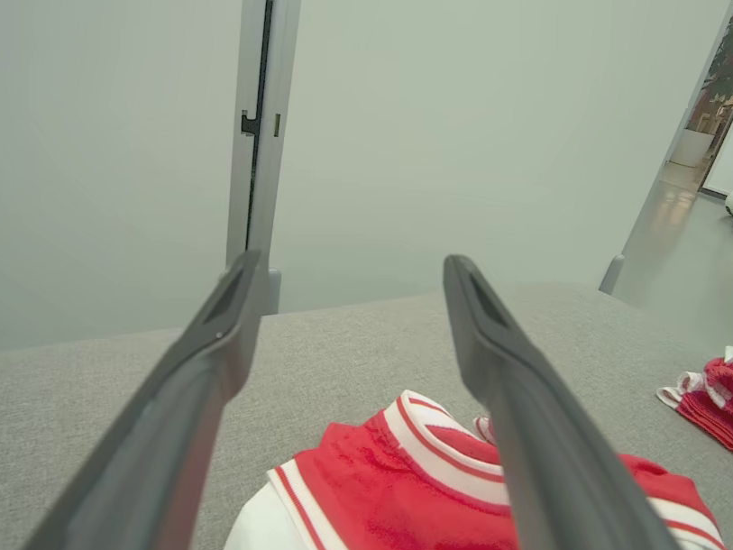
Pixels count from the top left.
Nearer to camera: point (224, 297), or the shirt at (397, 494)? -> point (224, 297)
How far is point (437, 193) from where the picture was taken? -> around 87.7 cm
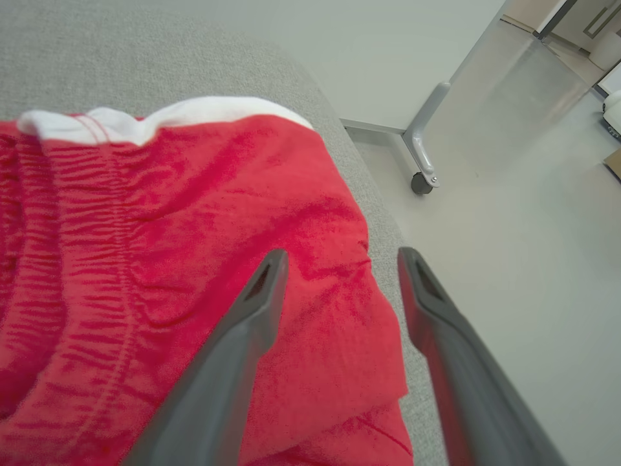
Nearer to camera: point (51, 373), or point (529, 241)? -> point (51, 373)
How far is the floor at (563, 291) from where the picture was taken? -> around 110.0 cm
